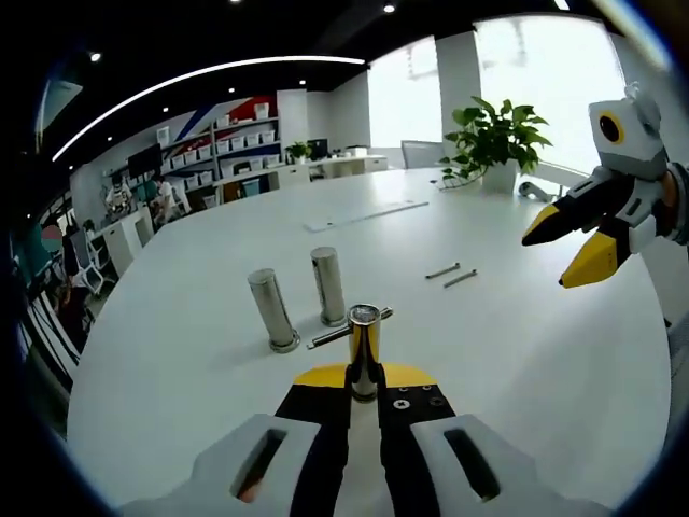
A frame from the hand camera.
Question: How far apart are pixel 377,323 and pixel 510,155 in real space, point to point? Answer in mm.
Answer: 796 millimeters.

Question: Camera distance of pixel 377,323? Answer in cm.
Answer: 9.2 centimeters.

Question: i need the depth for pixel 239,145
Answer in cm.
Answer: 386.8 centimeters.

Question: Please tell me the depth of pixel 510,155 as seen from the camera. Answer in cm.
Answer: 57.5 centimeters.

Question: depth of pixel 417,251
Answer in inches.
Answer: 11.9 inches.

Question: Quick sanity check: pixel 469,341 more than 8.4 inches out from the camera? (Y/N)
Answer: N.

